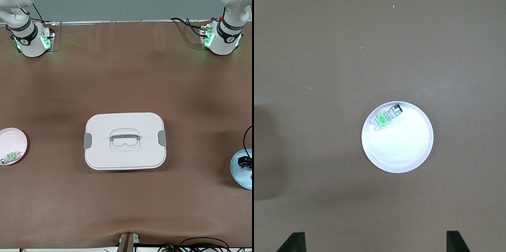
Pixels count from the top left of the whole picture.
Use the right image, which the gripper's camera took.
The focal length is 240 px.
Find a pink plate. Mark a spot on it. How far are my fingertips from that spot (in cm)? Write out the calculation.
Where the fingertips would meet: at (376, 236), depth ≈ 16.4 cm
Pink plate: at (399, 146), depth ≈ 63.2 cm
Ahead = object depth − fingertip depth = 63.2 − 16.4 = 46.8 cm
Right of the fingertips ≈ 3.1 cm
Down from the fingertips ≈ -6.8 cm
Distance = √(ahead² + right² + down²) = √(46.8² + 3.1² + (-6.8)²) = 47.4 cm
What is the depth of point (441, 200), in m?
0.65
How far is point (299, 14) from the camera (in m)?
0.60
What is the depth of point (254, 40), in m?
0.61
